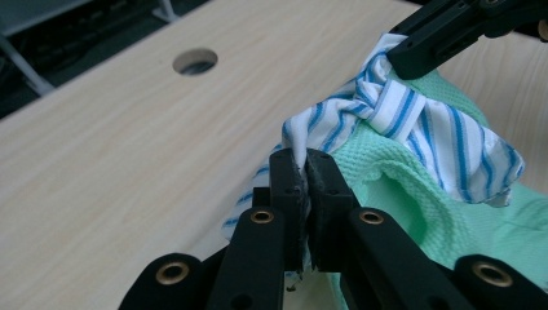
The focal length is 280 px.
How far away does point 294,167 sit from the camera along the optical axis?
0.299 ft

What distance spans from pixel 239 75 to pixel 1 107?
154.0 cm

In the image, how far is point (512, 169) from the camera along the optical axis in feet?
0.334

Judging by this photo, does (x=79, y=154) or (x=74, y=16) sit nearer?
(x=79, y=154)

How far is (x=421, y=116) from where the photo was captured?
0.383ft

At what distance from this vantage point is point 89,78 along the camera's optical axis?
0.297 meters

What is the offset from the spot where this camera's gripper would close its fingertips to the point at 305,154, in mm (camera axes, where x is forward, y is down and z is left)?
(-14, -8, -2)

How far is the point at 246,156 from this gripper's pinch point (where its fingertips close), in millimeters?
121

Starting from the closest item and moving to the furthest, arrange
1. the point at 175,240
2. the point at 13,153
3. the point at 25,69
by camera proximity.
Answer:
the point at 175,240, the point at 13,153, the point at 25,69

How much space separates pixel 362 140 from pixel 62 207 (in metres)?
0.222

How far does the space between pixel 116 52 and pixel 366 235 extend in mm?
1758

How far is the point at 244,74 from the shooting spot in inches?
11.44

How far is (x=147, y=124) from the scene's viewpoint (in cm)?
25.4

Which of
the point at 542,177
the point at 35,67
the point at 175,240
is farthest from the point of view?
the point at 35,67

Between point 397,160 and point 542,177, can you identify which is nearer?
point 397,160

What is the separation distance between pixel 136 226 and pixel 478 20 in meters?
0.234

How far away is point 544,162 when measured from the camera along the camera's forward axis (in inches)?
8.58

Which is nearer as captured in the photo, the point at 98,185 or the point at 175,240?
the point at 175,240

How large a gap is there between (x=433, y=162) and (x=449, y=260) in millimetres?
44

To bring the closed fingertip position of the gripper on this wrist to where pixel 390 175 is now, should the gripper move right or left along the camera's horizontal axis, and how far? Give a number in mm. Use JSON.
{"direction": "right", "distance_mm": 36}

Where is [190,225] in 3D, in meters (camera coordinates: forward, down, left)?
(0.197, 0.049, 0.059)

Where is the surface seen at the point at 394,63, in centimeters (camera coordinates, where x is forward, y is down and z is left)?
(14.0, -4.6, -6.1)

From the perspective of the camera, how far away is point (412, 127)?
11.7 centimetres

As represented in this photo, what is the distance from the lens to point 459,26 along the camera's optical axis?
13.3 cm

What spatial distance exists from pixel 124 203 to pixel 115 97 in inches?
4.92

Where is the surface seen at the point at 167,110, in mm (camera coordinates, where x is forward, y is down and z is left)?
(264, -42, 100)

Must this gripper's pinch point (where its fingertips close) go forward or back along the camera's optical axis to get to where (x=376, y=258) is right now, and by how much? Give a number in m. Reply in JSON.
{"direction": "back", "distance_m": 0.059}
